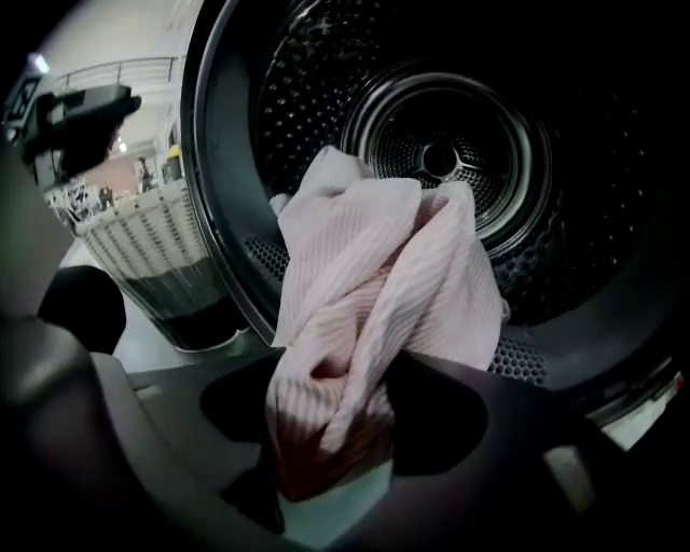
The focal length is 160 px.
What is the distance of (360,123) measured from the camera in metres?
0.34

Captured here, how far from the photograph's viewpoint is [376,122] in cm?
33.6

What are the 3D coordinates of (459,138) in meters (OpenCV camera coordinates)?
(0.285, -0.310, 0.274)

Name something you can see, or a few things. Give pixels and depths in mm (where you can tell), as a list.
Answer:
- perforated steel drum [442,152]: 312 mm
- pale pink ribbed cloth [377,271]

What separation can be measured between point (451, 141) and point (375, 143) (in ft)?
0.63

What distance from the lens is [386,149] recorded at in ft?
1.22

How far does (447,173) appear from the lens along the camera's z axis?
1.070 ft

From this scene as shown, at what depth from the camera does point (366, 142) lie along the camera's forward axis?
0.37 m

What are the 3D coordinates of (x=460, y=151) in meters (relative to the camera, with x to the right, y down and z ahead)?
(0.290, -0.281, 0.288)

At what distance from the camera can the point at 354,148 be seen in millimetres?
384

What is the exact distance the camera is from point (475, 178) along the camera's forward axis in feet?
0.96

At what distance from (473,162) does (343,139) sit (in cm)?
33.5

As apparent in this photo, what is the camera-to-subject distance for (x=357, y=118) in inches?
13.17
